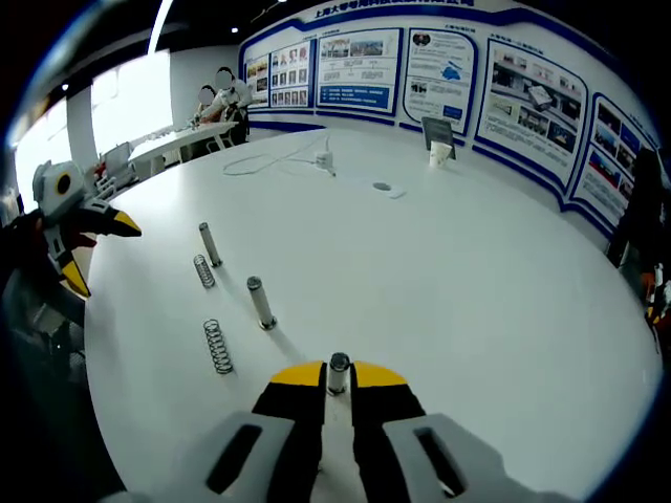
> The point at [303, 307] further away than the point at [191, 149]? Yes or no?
No
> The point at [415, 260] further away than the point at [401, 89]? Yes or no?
No
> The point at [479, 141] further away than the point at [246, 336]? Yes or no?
Yes
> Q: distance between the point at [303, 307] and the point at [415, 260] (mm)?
154 millimetres
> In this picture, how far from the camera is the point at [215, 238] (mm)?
285 millimetres
